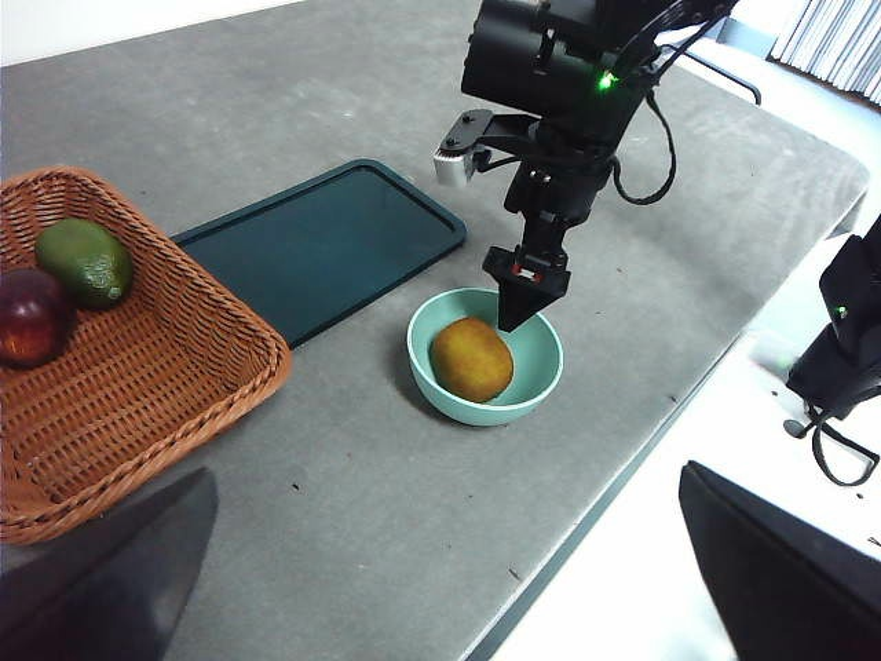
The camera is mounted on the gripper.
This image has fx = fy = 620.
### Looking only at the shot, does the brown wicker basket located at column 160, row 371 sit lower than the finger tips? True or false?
false

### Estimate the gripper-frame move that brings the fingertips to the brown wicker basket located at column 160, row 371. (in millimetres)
left 216 mm / down 119 mm / forward 319 mm

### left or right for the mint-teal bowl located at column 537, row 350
right

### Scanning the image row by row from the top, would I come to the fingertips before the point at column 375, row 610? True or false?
true

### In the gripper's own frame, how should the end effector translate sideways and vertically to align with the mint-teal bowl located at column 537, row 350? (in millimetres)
right 69 mm / down 120 mm

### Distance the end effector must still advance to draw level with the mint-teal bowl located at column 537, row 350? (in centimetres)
around 36.1 cm

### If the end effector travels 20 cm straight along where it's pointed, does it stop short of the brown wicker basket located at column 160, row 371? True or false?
true

